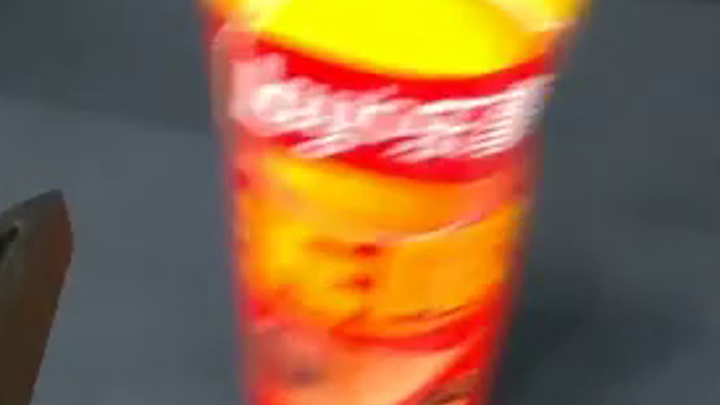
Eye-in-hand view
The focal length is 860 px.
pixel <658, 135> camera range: 363mm
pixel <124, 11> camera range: 406mm
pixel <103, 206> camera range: 317mm
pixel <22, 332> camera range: 109mm
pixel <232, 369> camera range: 271mm
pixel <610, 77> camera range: 386mm
